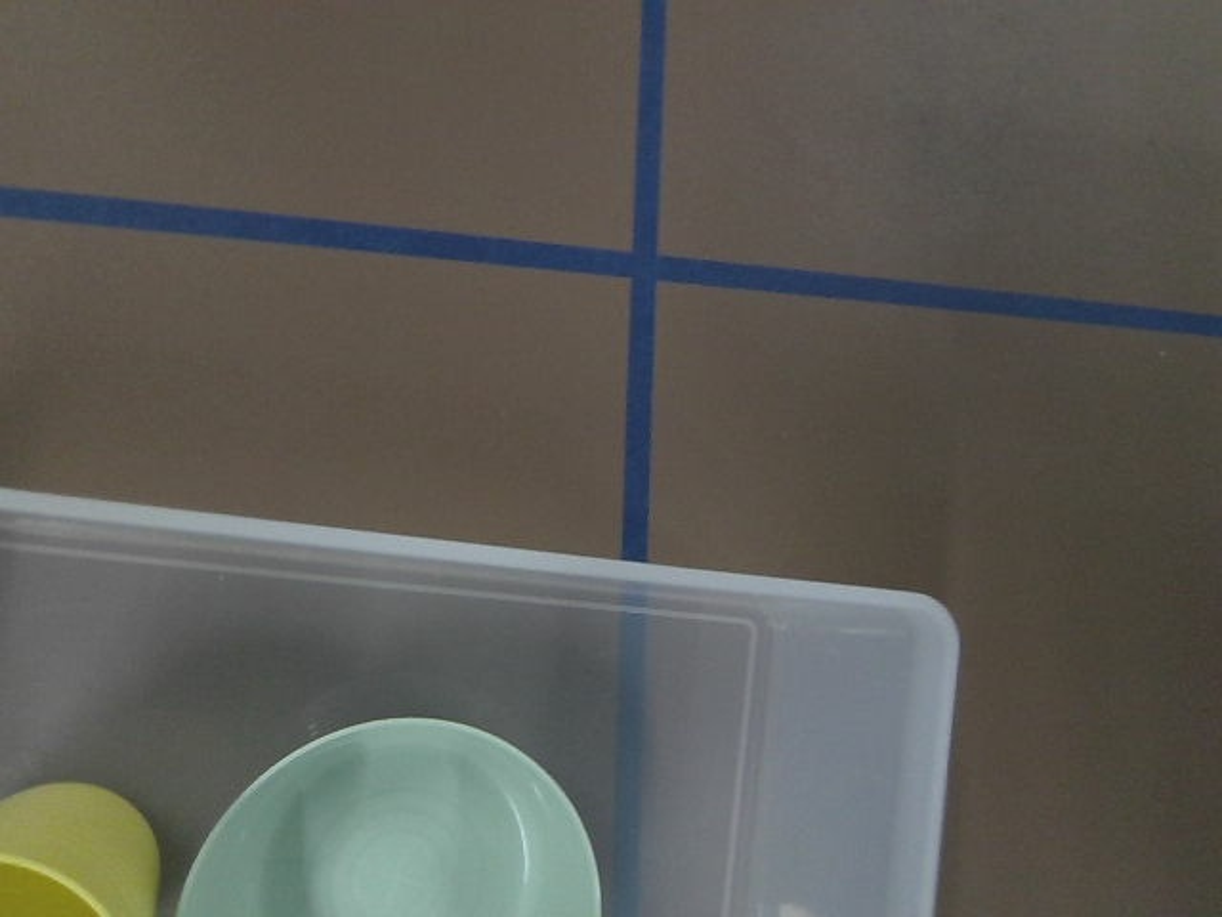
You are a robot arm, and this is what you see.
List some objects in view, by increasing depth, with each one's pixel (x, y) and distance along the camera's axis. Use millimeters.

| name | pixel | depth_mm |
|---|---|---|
| light green bowl | [403, 816] | 302 |
| clear plastic bin | [724, 744] | 333 |

